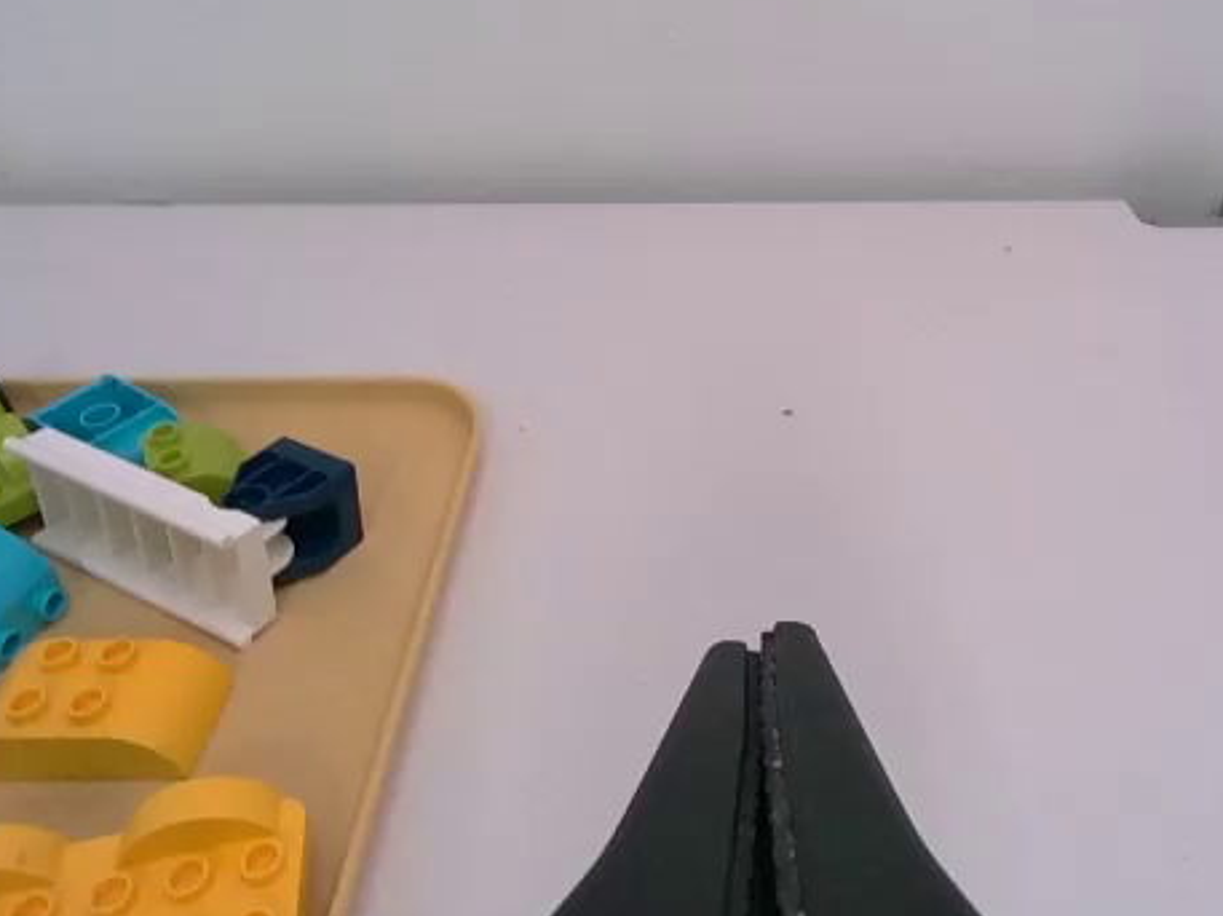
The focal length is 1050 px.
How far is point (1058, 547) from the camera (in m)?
0.358
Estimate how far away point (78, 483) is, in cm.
32.0
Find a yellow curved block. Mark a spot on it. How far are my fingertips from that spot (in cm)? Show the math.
Where the fingertips would meet: at (761, 689), depth ~ 9.5 cm
Yellow curved block: at (86, 708), depth ~ 27.9 cm
Forward = object depth - fingertip depth = 27.9 - 9.5 = 18.4 cm
Right of the fingertips ~ -18.1 cm
Down from the fingertips ~ 7.3 cm
Distance = sqrt(forward**2 + right**2 + down**2) = sqrt(18.4**2 + (-18.1)**2 + 7.3**2) = 26.8 cm
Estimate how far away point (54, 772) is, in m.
0.280
